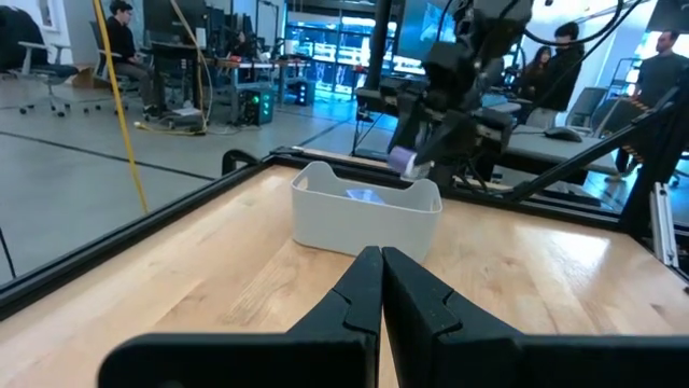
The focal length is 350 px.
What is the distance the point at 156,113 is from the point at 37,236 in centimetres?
254.3

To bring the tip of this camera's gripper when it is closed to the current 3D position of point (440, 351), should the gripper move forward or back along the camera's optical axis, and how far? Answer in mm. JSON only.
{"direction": "back", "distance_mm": 53}

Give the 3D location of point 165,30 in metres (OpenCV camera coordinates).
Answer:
(-1.960, -1.785, 3.710)

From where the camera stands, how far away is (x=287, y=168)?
0.76 metres

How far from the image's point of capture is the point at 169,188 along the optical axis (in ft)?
8.50

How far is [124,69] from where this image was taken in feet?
12.44

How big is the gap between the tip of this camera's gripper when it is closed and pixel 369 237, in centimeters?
33.7

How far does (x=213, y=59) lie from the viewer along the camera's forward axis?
3877mm

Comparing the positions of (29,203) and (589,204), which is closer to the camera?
(589,204)

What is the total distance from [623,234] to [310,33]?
4563 millimetres

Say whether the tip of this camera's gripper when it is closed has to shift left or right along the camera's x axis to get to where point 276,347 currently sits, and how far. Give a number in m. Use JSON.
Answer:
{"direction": "left", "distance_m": 0.017}

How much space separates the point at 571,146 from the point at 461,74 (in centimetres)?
86.5

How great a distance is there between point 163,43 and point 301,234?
4.02 m

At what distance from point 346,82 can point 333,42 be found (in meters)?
0.52

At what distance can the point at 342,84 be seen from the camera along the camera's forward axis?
15.321 feet

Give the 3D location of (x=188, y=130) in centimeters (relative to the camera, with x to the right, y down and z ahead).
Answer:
(-182.7, -75.9, 399.8)

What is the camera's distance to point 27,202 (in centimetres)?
213.4

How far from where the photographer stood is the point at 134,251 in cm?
40.6

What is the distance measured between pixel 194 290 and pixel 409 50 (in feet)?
3.25

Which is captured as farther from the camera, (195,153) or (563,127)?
(195,153)

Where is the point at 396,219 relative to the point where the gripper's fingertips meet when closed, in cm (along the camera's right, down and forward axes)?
(5.0, 0.8, 31.6)

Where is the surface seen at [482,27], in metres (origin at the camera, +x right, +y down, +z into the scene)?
(0.159, -0.199, 0.406)

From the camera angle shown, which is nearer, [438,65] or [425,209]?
[438,65]

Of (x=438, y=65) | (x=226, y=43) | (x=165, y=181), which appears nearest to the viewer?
(x=438, y=65)

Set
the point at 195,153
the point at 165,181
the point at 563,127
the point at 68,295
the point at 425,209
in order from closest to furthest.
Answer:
the point at 68,295 < the point at 425,209 < the point at 563,127 < the point at 165,181 < the point at 195,153

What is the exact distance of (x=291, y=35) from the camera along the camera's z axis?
456.2cm

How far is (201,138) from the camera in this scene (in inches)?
151.30
